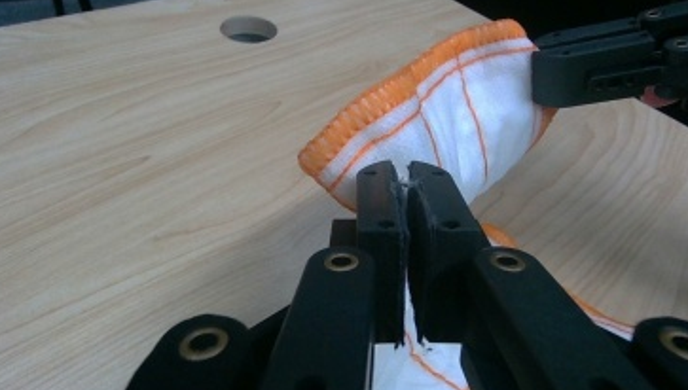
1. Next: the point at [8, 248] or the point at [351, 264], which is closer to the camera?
point at [351, 264]
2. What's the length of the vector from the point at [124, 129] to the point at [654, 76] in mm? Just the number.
283
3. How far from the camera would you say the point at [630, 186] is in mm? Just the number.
292
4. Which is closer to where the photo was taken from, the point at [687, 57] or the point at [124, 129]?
point at [687, 57]
